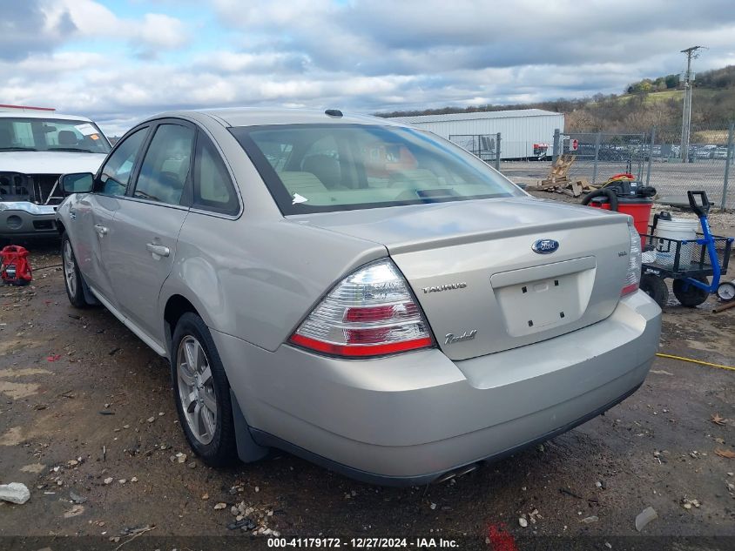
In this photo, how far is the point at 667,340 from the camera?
4869 mm

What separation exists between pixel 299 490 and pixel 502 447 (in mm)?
1060

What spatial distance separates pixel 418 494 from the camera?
8.99 feet

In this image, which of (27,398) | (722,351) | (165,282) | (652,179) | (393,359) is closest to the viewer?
(393,359)

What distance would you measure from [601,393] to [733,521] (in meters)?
0.79

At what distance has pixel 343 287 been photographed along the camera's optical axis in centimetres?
203

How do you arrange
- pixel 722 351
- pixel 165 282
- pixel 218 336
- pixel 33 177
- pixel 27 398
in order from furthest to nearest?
pixel 33 177 → pixel 722 351 → pixel 27 398 → pixel 165 282 → pixel 218 336

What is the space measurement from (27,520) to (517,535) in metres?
2.04

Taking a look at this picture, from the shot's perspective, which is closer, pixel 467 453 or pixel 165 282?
pixel 467 453

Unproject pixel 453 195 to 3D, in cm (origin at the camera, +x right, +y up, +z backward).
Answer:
(41, 38, -293)

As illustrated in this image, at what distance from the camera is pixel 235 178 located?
269 cm

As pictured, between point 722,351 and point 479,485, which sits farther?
point 722,351

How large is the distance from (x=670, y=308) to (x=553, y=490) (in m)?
3.79

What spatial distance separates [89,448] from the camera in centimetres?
317

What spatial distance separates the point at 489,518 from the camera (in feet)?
8.45

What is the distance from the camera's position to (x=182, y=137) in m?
3.31

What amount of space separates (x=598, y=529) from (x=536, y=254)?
1180 millimetres

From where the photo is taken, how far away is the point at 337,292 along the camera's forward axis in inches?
80.1

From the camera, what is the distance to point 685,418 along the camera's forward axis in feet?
11.4

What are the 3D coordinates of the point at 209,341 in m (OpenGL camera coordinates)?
(-0.68, -0.28, -2.62)

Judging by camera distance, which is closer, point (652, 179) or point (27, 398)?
point (27, 398)

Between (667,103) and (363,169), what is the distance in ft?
237

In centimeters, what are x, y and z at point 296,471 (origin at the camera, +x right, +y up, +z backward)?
(-34, -94, -294)
